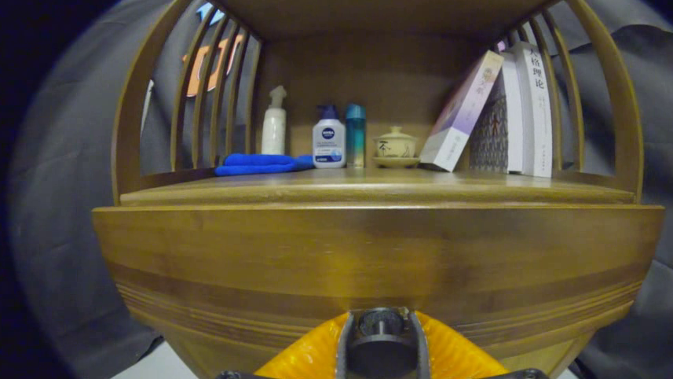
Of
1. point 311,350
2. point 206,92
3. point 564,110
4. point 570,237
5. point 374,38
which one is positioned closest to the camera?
point 311,350

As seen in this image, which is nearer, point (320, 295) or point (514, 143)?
point (320, 295)

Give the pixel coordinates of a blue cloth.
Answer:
(261, 163)

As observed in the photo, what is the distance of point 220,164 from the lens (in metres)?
0.405

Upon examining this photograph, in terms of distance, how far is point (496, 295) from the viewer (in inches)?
4.83

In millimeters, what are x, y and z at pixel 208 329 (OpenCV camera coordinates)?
(-111, 120, 153)

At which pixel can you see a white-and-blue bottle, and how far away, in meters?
(329, 140), 0.458 meters

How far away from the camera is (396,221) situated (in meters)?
0.129

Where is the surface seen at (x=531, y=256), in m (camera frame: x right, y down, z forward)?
(0.119, 0.046, 0.117)

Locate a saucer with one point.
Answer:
(396,163)

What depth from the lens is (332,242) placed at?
135 millimetres

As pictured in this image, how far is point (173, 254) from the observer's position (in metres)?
0.154

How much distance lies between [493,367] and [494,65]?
42.0 centimetres

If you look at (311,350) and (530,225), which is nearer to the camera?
(311,350)

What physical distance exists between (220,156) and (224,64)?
19.2cm

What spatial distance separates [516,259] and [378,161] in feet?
1.082

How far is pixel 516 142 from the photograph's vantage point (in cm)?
30.1

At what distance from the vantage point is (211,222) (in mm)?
146

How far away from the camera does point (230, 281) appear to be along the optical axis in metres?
0.147

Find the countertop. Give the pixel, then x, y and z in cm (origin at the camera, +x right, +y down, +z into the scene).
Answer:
(378, 189), at (2.4, 0.0, 14.2)

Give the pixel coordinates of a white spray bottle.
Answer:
[274, 130]

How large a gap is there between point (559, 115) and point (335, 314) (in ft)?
1.339

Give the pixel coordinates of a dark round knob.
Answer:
(381, 338)
